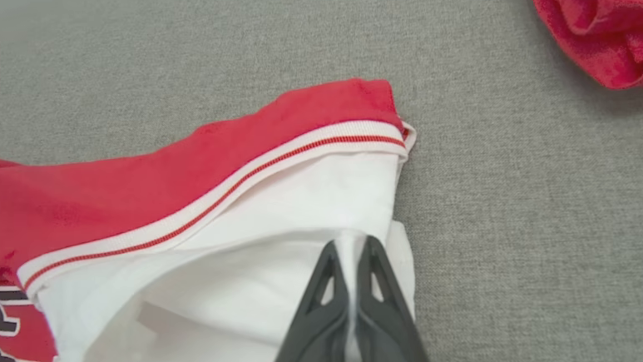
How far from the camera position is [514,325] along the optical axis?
135 millimetres

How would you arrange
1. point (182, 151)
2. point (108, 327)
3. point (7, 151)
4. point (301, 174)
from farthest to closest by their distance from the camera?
point (7, 151)
point (182, 151)
point (301, 174)
point (108, 327)

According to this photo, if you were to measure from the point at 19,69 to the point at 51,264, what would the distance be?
0.775 feet

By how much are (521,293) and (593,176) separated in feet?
0.193

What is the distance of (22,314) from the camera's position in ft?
0.582

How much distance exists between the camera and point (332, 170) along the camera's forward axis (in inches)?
5.94

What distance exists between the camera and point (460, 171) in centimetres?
17.1

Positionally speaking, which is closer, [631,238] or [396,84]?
[631,238]

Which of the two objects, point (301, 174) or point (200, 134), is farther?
point (200, 134)

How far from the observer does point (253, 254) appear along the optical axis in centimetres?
13.9

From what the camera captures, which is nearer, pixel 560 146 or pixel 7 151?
pixel 560 146

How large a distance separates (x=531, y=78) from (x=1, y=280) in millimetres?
260

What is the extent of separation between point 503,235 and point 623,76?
0.078m

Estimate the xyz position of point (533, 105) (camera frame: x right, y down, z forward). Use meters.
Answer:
(0.096, -0.034, 0.182)

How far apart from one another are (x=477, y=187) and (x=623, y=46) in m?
0.078

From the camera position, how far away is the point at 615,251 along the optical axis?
0.140 metres

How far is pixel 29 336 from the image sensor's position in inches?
6.82

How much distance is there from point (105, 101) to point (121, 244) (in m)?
0.134

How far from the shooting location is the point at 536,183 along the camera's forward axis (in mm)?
161

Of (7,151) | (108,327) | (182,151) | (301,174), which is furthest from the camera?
(7,151)

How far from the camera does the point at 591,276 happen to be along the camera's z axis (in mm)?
137

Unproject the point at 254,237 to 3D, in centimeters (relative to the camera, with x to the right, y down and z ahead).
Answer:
(-2.3, 1.9, 14.0)

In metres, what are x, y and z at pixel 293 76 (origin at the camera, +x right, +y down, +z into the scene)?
(-0.015, -0.057, 0.229)
